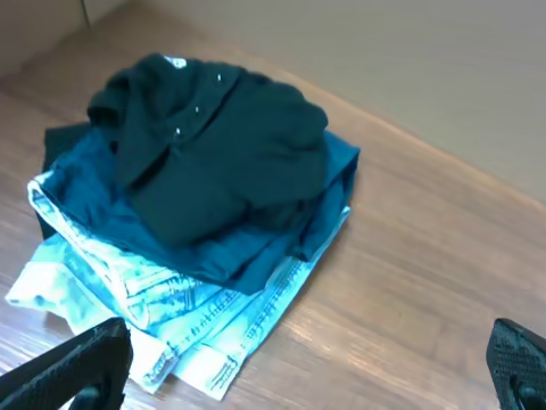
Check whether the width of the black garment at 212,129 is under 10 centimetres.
no
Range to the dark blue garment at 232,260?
32 centimetres
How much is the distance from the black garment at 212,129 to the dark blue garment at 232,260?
13 centimetres
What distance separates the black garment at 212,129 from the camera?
35 centimetres
